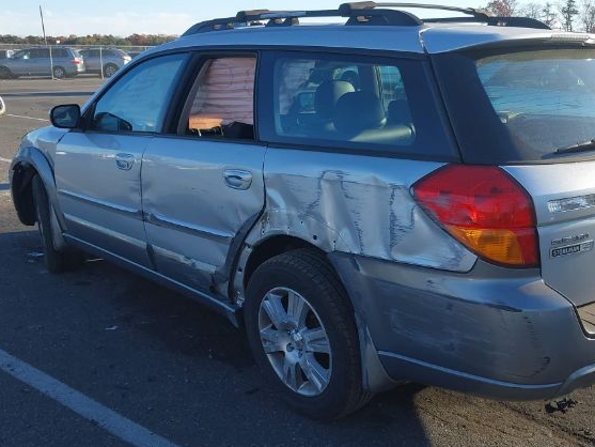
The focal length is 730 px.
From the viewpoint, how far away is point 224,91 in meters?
4.01

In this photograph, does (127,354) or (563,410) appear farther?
(127,354)

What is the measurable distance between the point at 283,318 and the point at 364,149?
918mm

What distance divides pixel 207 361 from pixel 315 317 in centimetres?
103

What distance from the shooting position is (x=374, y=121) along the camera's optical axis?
3.17 m

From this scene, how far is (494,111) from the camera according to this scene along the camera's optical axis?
2.88 meters

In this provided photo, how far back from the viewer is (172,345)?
4.32 metres

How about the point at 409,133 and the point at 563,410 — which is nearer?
the point at 409,133

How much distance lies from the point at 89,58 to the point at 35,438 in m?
39.0

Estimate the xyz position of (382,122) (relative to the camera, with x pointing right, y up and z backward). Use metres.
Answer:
(0.37, 0.44, -3.12)

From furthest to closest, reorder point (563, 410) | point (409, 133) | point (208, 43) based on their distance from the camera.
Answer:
point (208, 43) → point (563, 410) → point (409, 133)

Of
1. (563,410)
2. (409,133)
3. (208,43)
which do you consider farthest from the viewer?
(208,43)

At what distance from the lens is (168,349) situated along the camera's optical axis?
4.27 meters

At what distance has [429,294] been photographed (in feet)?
9.10

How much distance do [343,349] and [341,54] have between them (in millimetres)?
1352

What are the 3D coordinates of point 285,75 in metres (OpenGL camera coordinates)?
(-0.06, 0.74, -3.61)

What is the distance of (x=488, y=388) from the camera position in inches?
108

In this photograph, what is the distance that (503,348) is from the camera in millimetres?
2643

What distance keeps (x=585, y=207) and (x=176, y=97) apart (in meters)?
2.41

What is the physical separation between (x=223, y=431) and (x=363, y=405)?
658mm

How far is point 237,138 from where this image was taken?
375cm

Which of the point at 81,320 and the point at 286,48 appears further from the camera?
the point at 81,320

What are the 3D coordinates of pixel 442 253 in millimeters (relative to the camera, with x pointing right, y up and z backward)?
(552, -115, -2735)
